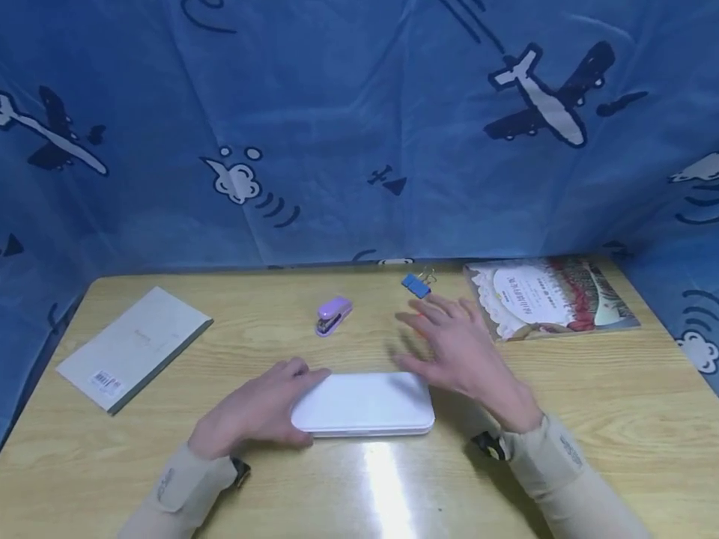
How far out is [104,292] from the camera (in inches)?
26.42

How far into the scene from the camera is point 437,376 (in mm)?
443

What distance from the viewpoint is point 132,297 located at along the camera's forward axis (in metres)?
0.662

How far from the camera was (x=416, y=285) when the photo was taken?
0.681 m

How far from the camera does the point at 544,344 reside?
604 mm

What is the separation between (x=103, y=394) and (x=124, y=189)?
1.117ft

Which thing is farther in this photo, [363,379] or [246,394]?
[363,379]

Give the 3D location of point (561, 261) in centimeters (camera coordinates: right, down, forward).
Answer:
(36.7, -1.6, 71.7)

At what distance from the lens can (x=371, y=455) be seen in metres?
0.487

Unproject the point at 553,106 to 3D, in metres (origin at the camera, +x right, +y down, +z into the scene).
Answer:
(0.225, -0.211, 0.456)

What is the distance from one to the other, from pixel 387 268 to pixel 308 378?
0.302m

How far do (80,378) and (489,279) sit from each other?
2.267 ft

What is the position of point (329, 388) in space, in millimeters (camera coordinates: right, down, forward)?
(-40, 179, 510)

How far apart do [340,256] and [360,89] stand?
311 millimetres

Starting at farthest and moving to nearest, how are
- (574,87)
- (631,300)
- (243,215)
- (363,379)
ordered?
(631,300), (243,215), (363,379), (574,87)

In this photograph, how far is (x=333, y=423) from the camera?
0.486 meters

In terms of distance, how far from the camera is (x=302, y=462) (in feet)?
1.578

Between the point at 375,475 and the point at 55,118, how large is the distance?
2.090ft

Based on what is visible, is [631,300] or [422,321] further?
[631,300]

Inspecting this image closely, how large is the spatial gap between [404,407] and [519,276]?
1.137 ft

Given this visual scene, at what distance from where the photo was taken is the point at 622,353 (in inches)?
23.70

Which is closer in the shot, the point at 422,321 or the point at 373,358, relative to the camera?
the point at 422,321

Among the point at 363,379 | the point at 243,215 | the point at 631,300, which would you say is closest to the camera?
the point at 363,379
